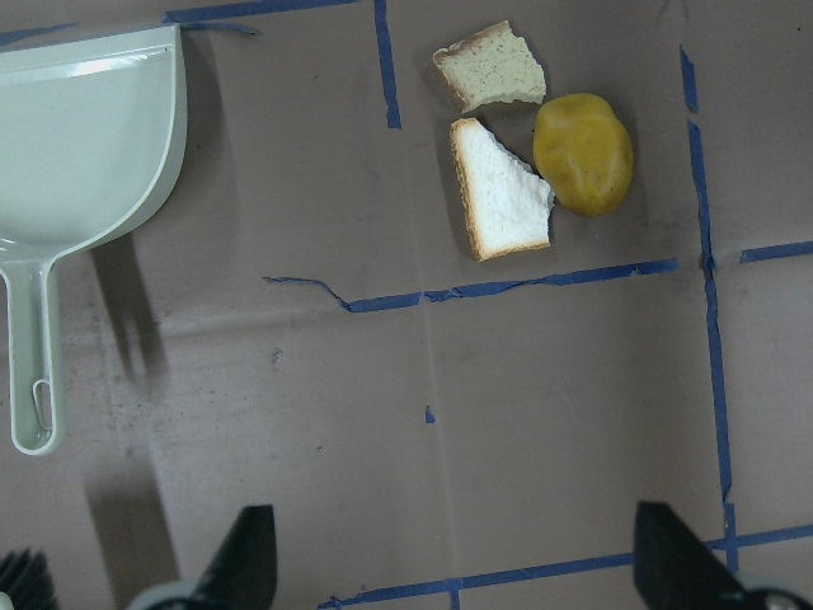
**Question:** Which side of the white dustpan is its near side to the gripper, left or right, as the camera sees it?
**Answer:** right

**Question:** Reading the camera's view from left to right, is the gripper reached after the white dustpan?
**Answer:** yes

